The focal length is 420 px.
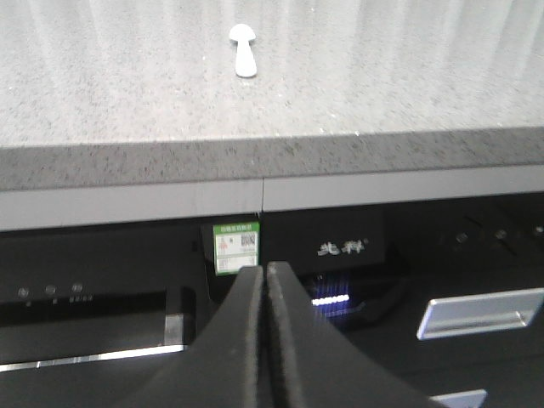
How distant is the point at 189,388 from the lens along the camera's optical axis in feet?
0.207

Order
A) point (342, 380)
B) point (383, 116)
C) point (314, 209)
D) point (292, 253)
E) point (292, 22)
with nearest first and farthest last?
point (342, 380)
point (383, 116)
point (314, 209)
point (292, 253)
point (292, 22)

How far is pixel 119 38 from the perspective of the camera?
54.6 cm

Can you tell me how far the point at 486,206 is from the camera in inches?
17.41

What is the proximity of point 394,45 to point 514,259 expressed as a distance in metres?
0.305

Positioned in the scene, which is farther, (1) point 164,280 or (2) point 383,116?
(1) point 164,280

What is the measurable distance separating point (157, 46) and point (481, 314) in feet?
1.781

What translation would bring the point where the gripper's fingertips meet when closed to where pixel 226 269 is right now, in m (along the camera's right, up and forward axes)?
(-0.037, -0.058, 0.318)

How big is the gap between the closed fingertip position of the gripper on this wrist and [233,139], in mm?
230

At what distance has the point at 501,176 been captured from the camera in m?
0.418

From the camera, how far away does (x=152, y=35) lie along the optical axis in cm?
56.2

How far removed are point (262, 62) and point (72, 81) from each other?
0.204 metres

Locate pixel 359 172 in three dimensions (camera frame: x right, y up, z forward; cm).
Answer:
(9.1, 1.2, 38.9)

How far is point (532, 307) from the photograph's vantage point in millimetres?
565

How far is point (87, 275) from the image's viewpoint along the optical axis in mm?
410

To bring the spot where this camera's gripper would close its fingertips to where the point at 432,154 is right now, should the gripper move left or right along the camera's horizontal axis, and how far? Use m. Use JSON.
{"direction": "right", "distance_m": 0.150}

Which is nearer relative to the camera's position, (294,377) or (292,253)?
(294,377)

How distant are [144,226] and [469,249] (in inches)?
14.01

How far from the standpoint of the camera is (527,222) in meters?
0.466

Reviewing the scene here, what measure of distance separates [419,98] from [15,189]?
14.52 inches

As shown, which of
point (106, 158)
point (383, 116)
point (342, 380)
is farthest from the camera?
point (383, 116)

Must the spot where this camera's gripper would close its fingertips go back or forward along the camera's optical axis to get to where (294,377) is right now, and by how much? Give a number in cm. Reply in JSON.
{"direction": "back", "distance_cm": 5.4}

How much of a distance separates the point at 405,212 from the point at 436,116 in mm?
103

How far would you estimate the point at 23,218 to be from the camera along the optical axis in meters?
0.363

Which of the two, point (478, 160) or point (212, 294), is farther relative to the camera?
point (212, 294)

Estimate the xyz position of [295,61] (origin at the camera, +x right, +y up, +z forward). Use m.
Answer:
(0.039, 0.146, 0.494)

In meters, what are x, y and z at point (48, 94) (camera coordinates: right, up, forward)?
(-0.198, 0.085, 0.393)
